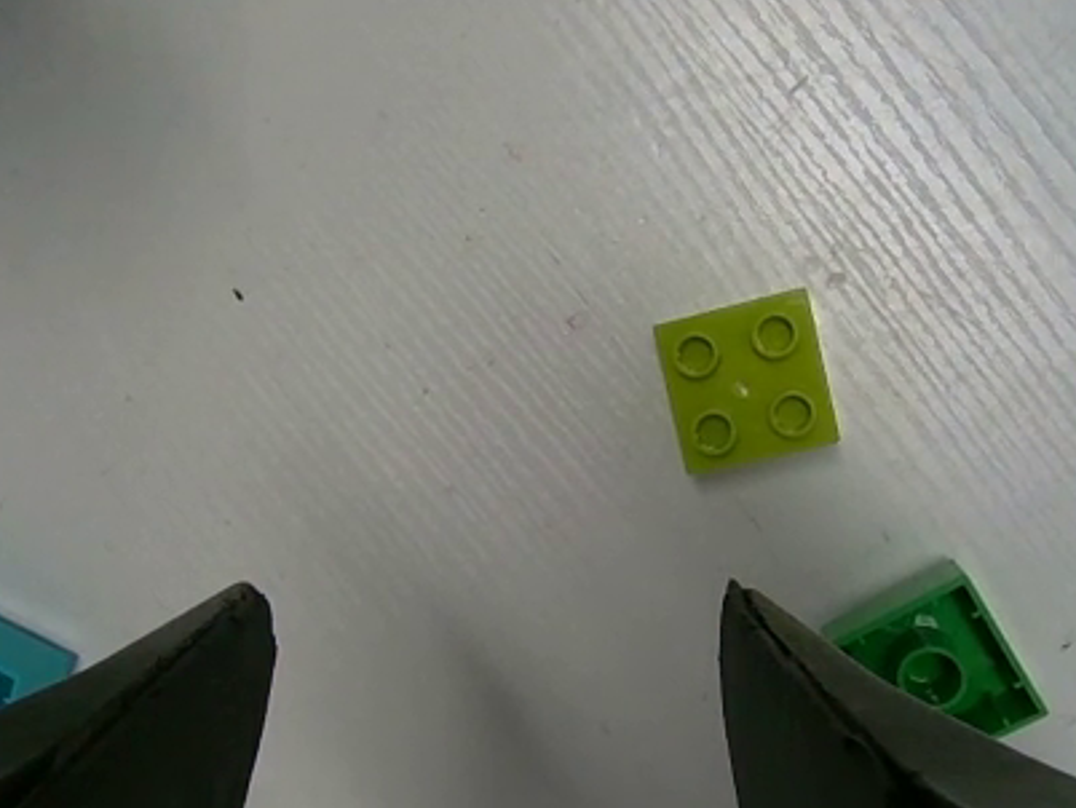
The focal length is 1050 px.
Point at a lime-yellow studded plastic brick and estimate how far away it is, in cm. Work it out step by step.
Location: (742, 365)
Opposite edges: (669, 400), (823, 365)
Size in the image = √((823 − 669)² + (400 − 365)²) = 158 px
True size ≈ 3.1 cm
Depth = focal length × true size / size in the image = 1050 × 3.1 / 158 = 20.6 cm
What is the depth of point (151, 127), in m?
0.256
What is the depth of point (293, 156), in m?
0.248
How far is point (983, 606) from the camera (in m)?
0.202
